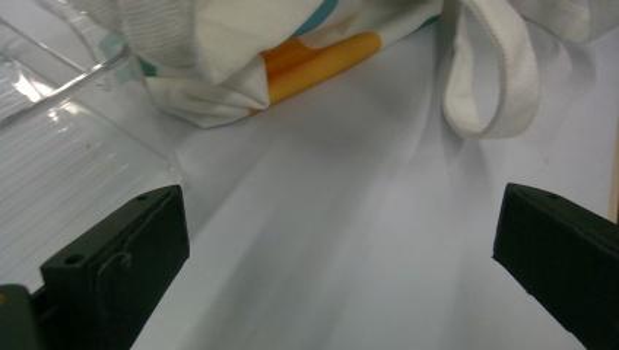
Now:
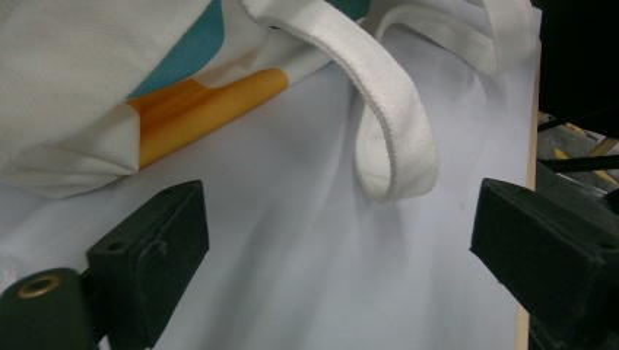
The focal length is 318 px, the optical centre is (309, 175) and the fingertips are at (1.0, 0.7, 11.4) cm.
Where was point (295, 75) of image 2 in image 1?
[388, 38]
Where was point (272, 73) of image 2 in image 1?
[367, 36]
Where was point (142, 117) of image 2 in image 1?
[267, 65]
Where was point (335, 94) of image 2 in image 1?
[420, 58]
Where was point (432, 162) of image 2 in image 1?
[534, 98]
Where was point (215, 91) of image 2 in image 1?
[317, 51]
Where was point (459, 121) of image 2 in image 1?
[543, 86]
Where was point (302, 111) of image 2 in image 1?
[393, 71]
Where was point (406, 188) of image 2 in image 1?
[510, 119]
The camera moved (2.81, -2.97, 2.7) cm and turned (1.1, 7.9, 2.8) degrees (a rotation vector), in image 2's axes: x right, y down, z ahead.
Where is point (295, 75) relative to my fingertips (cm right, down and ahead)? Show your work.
Match in image 1: (388, 38)
Lens distortion: small
Without the rotation = (388, 38) rotated by (-1.1, -7.9, -2.8) degrees = (336, 46)
Disparity in x = 336 - 295 = 41 px
Pixels from centre = 336 - 309 = 27 px
Depth = (focal length * move right - pixels from centre * move ahead) / disparity = (318 * 2.81 - 27 * 2.7) / 41 = (893.58 - 72.9) / 41 = 820.68 / 41 = 20.0 cm
Right of the camera = (x - centre x) * depth / focal length = (295 - 309) * 20.0 / 318 = -0.9 cm
Down from the camera = (y - centre y) * depth / focal length = (75 - 175) * 20.0 / 318 = -6.3 cm
Offset = (right, down, depth) - fingertips = (-0.9, -6.3, 20.0) - (1.0, 0.7, 11.4) = (-1.9, -7.0, 8.6) cm
Between the fingers? no
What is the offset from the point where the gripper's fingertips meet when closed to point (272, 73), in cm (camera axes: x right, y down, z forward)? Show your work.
Match in image 1: (367, 36)
Lens distortion: small
Without the rotation = (367, 36) rotated by (-1.1, -7.9, -2.8) degrees = (316, 44)
Disparity in x = 316 - 272 = 44 px
Pixels from centre = 316 - 309 = 7 px
Depth = (focal length * move right - pixels from centre * move ahead) / disparity = (318 * 2.81 - 7 * 2.7) / 44 = (893.58 - 18.9) / 44 = 874.68 / 44 = 19.9 cm
Right of the camera = (x - centre x) * depth / focal length = (272 - 309) * 19.9 / 318 = -2.3 cm
Down from the camera = (y - centre y) * depth / focal length = (73 - 175) * 19.9 / 318 = -6.4 cm
Offset = (right, down, depth) - fingertips = (-2.3, -6.4, 19.9) - (1.0, 0.7, 11.4) = (-3.3, -7.1, 8.5) cm
Between the fingers? no
